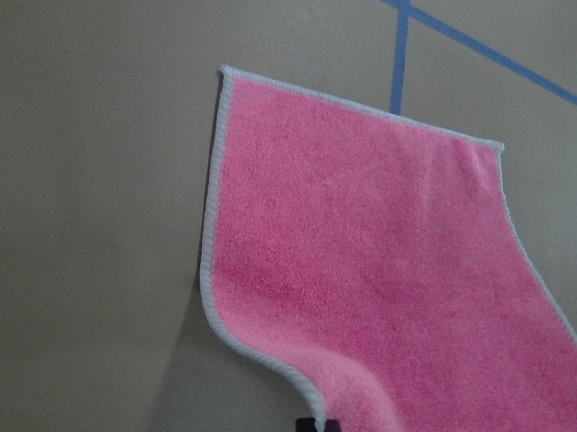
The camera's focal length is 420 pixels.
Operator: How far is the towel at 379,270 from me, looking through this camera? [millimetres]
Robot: About 269 millimetres from the camera.
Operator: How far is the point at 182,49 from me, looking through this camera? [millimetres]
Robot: About 230 millimetres from the camera.
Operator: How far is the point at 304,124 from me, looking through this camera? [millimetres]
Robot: About 259 millimetres from the camera.
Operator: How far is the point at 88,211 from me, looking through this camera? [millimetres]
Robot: About 202 millimetres from the camera.
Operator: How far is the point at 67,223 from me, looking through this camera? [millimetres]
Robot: About 198 millimetres from the camera.
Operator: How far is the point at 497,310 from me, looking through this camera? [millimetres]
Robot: About 313 millimetres from the camera.
